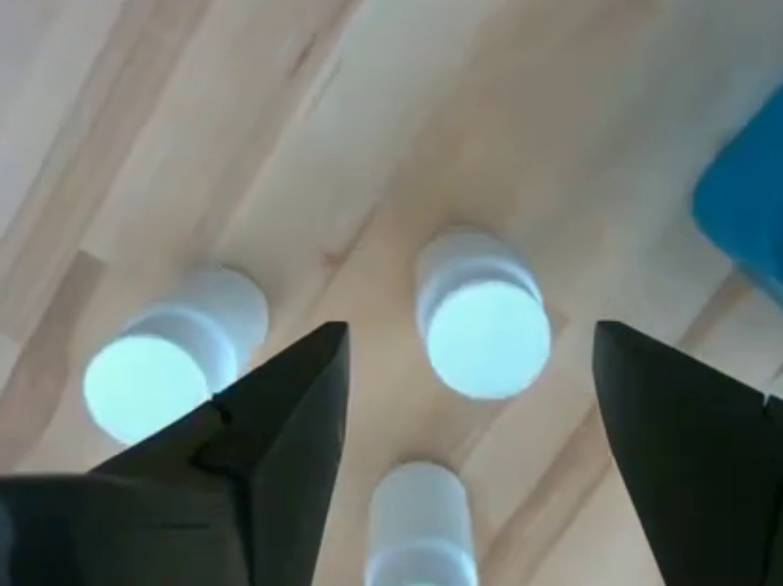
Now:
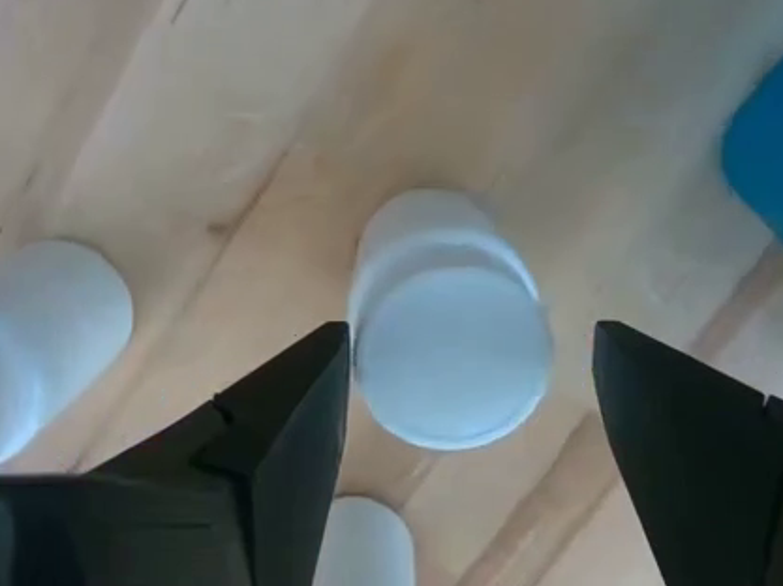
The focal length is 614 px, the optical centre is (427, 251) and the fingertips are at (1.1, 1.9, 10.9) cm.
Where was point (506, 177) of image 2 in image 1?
[529, 219]
